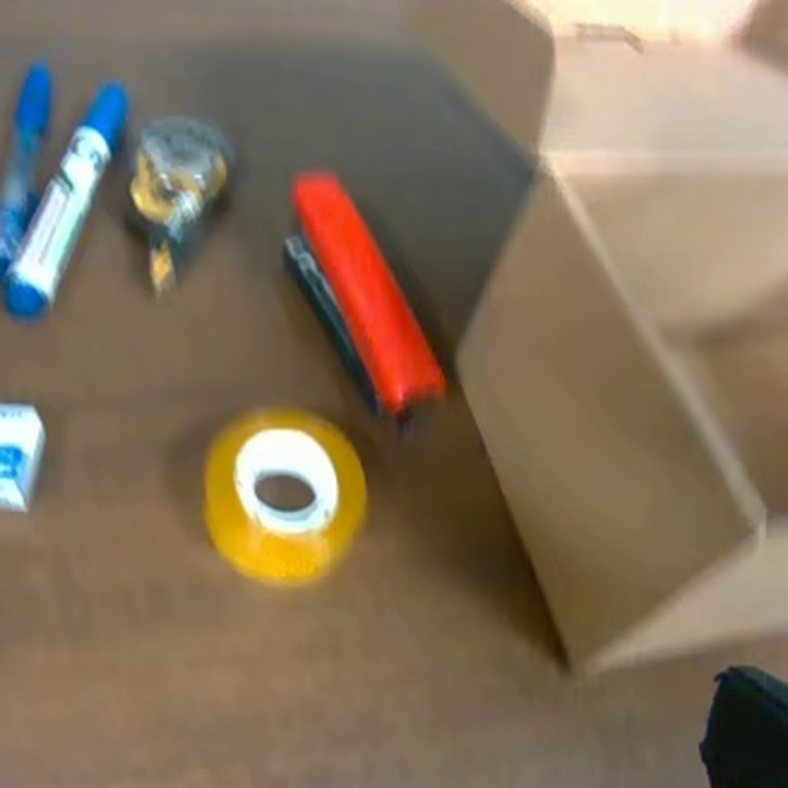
Operator: Checking: how far is the marker @ column 39, row 263 from my camera right now?
Options: 29.6 centimeters | 14.7 centimeters | 119.9 centimeters | 59.6 centimeters
Robot: 29.6 centimeters
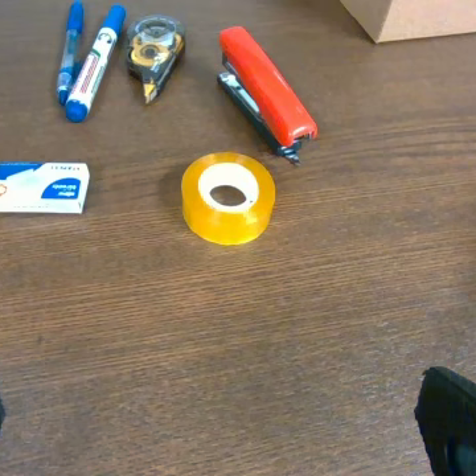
Operator: Checking: how far is the marker @ column 83, row 93 from my camera right now?
Options: 29.3 centimeters | 61.8 centimeters
Robot: 29.3 centimeters
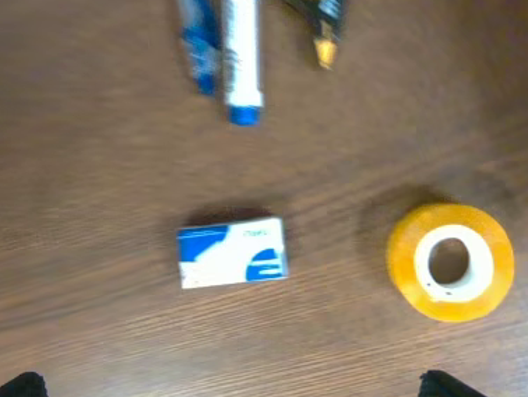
Operator: Checking: how far is the marker @ column 242, row 38 from my camera right now?
Options: 44.3 centimeters | 22.1 centimeters
Robot: 22.1 centimeters
